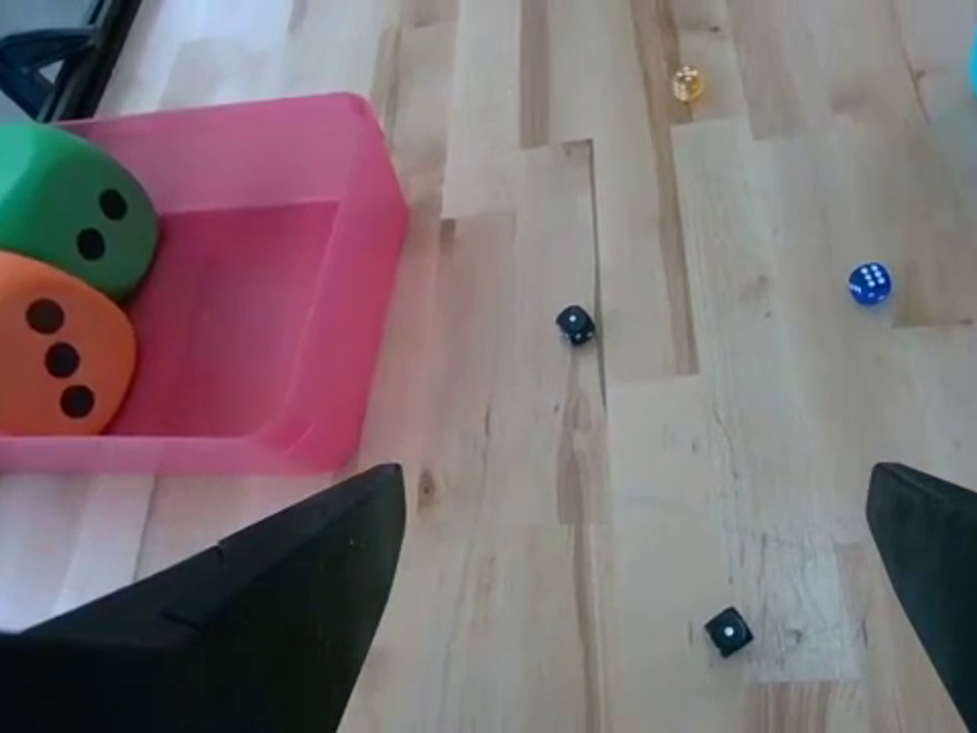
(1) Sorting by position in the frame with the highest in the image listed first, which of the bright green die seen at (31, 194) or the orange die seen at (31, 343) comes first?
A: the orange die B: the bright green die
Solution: B
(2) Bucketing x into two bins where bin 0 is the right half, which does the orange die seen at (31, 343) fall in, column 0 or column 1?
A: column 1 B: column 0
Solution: A
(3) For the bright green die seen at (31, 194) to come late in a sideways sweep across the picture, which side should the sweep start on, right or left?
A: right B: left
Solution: A
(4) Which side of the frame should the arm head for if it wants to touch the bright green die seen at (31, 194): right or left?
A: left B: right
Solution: A
